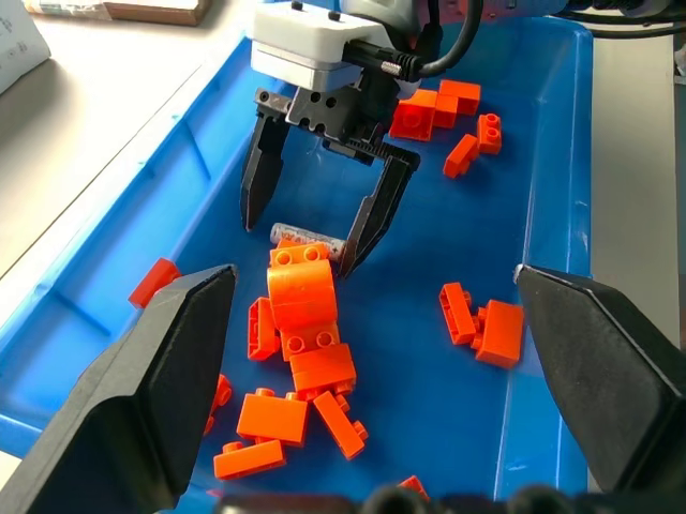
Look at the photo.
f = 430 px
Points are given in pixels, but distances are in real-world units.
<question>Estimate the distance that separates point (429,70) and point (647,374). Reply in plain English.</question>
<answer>Straight-line distance, point (429,70) to point (647,374): 14.4 cm.</answer>
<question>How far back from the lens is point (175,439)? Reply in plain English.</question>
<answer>Point (175,439) sits 6.7 cm from the camera.</answer>
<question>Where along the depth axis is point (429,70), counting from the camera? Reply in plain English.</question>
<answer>Point (429,70) appears at a camera distance of 17.0 cm.</answer>
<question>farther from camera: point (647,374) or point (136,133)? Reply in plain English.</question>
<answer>Of the pair point (647,374) and point (136,133), the one farther out is point (136,133).</answer>
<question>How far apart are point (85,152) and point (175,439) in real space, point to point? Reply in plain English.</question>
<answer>The distance from point (85,152) to point (175,439) is 28.8 cm.</answer>
